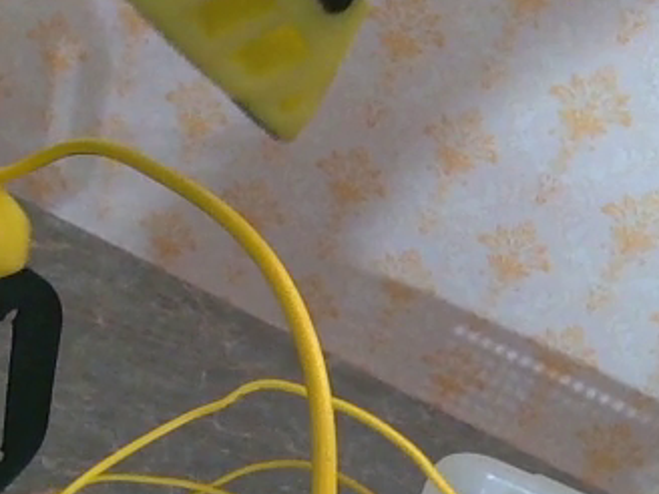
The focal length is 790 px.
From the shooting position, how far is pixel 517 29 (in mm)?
557

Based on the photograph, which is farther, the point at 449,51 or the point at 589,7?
the point at 449,51

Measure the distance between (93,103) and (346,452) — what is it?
14.79 inches

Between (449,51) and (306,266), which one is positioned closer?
(449,51)

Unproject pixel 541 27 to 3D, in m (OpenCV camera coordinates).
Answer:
(0.144, -0.149, 0.551)

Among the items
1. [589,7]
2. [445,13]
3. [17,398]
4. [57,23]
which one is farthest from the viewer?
[57,23]

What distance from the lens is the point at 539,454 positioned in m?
0.674

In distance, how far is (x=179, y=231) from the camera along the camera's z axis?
719 mm

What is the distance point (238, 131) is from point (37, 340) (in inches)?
12.83

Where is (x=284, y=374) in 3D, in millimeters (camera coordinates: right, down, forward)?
(-38, 109, 661)

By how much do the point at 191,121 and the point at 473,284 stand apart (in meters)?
0.271

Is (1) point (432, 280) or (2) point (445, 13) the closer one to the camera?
(2) point (445, 13)

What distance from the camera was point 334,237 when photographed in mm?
666

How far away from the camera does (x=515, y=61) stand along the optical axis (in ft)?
1.852

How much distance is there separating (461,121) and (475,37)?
6.0cm

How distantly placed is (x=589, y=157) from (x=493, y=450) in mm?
258

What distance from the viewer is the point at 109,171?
0.722 meters

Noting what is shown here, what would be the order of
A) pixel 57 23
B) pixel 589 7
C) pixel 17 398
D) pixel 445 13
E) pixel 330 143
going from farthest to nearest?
pixel 57 23 > pixel 330 143 > pixel 445 13 > pixel 589 7 > pixel 17 398

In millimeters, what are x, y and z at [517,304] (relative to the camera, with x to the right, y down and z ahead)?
(150, 46, 630)

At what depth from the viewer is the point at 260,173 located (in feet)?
2.197

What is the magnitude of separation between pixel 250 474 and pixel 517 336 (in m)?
0.245

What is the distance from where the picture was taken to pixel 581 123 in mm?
564

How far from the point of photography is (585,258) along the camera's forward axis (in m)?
0.598
